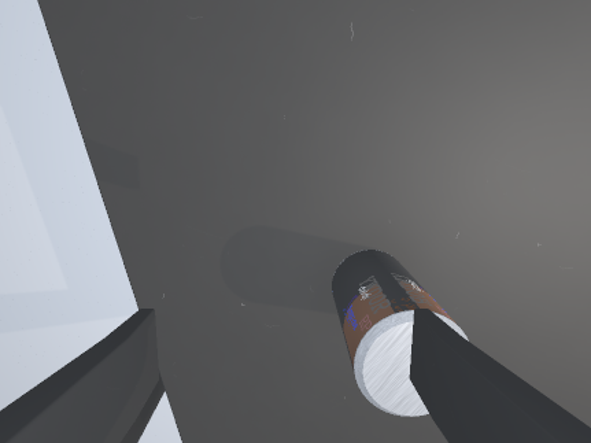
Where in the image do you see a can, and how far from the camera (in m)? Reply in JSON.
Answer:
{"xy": [381, 327], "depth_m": 0.187}

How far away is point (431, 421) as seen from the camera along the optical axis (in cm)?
34.0

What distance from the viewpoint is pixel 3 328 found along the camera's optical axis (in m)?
1.117

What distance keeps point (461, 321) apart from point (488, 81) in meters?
0.207

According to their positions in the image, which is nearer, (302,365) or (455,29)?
(455,29)

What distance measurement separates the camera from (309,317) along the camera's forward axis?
316mm

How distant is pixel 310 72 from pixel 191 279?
0.668 ft

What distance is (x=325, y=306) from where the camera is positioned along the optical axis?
1.031 ft

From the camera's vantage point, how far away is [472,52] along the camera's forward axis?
0.887ft

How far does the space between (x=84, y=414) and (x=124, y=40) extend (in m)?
0.282

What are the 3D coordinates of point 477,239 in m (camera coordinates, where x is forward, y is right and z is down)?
(0.302, 0.158, 0.015)

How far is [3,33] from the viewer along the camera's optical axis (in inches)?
36.68

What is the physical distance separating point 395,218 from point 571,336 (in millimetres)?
200

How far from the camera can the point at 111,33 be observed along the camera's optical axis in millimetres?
265

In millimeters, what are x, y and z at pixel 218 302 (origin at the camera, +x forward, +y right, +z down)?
(313, -70, 73)

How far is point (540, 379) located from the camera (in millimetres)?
331
